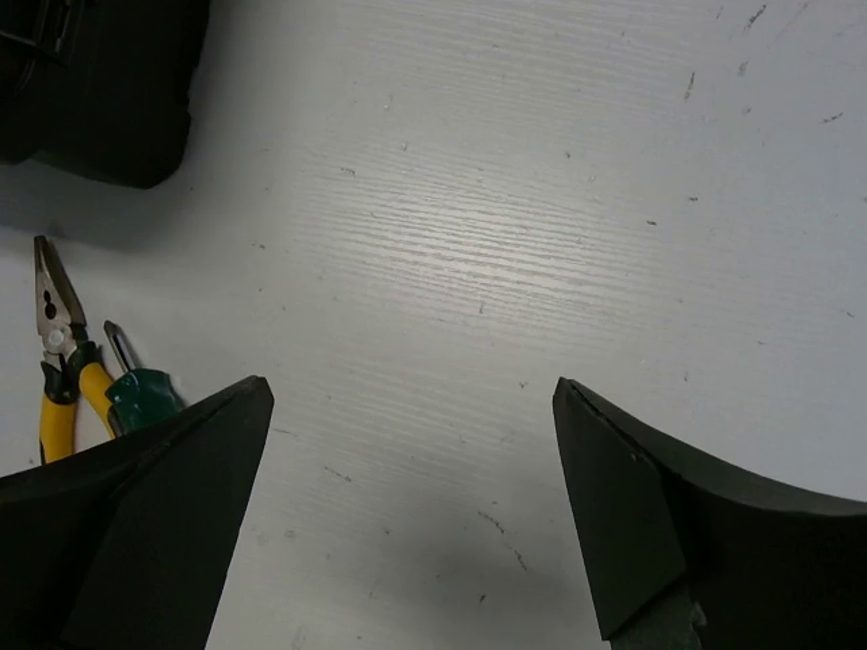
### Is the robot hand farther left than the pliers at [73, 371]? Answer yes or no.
No

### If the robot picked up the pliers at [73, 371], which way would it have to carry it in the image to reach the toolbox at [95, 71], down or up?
up

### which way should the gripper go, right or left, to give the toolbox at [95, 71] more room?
right

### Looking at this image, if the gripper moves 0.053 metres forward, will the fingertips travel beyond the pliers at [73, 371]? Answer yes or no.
No

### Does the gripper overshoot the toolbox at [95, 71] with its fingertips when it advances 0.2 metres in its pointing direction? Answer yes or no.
Yes

